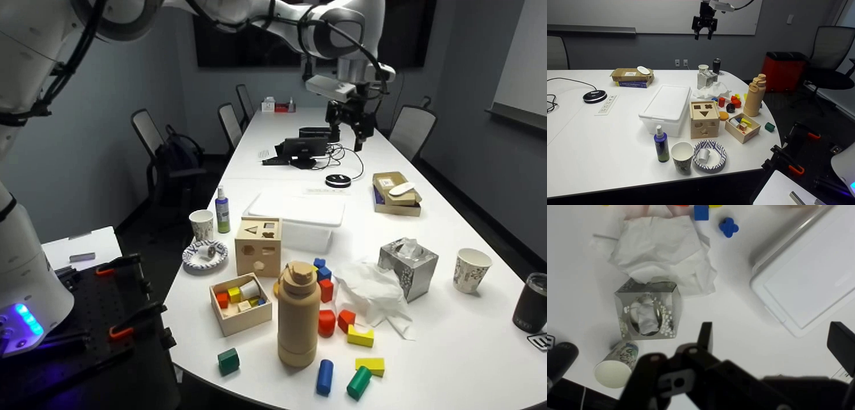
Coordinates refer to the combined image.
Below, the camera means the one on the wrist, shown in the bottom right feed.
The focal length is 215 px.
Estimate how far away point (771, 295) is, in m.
0.47
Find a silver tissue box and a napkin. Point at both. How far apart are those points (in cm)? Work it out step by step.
Silver tissue box: at (668, 319), depth ≈ 45.6 cm
Napkin: at (657, 249), depth ≈ 45.9 cm
Difference in the image plane ≈ 15.2 cm
Depth difference = 45.9 - 45.6 = 0.3 cm
Total distance = √(difference in the image plane² + depth difference²) = √(15.2² + 0.3²) = 15.2 cm
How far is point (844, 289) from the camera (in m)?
0.49
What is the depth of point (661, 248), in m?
0.46
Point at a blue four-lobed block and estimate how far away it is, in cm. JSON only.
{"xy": [729, 227], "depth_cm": 48.2}
